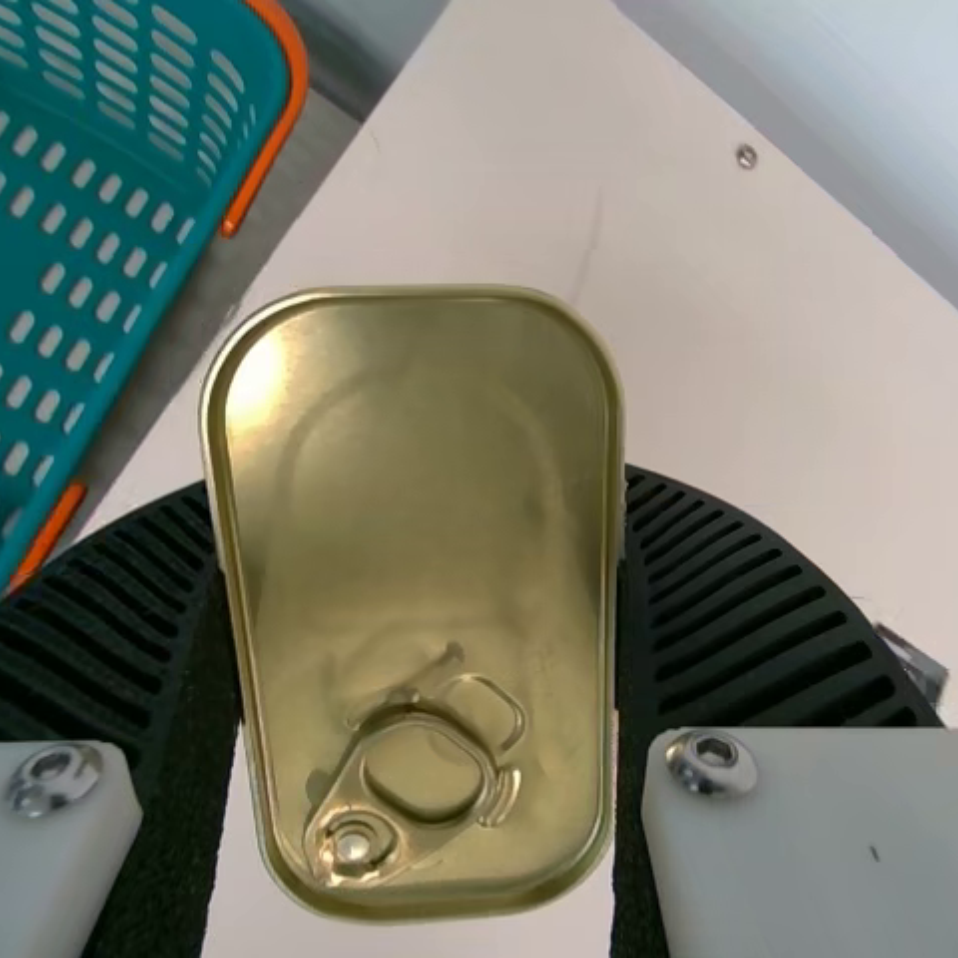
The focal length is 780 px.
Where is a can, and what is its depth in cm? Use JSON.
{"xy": [412, 444], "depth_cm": 10.5}
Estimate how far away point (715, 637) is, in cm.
9.2
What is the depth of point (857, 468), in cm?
42.2
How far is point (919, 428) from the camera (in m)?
0.442
